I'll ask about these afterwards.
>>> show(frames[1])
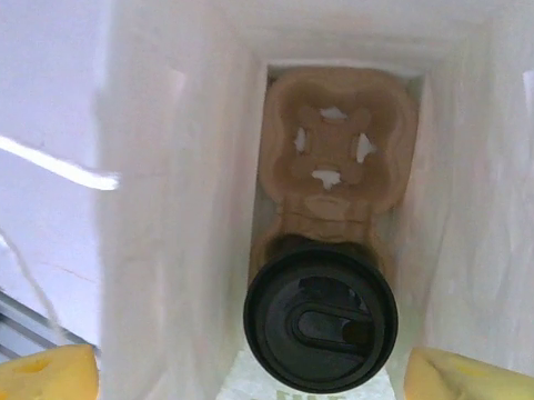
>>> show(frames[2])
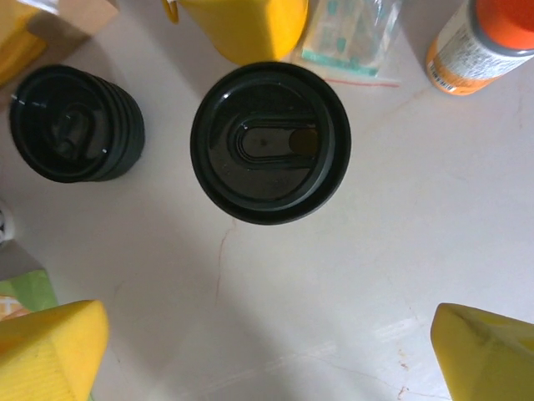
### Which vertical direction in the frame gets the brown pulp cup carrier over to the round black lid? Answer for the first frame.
down

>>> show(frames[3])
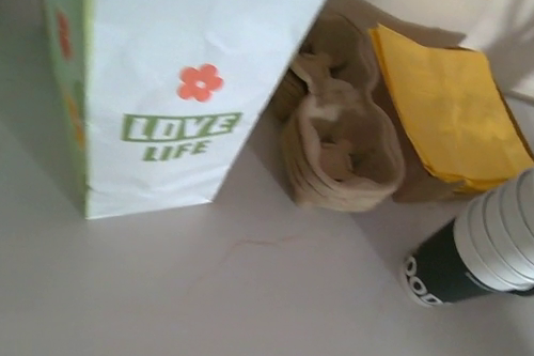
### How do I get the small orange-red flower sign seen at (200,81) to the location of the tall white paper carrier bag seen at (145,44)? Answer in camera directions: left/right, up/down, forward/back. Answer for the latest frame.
0.8 inches to the left, 0.2 inches up, 1.4 inches back

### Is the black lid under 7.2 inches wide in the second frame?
yes

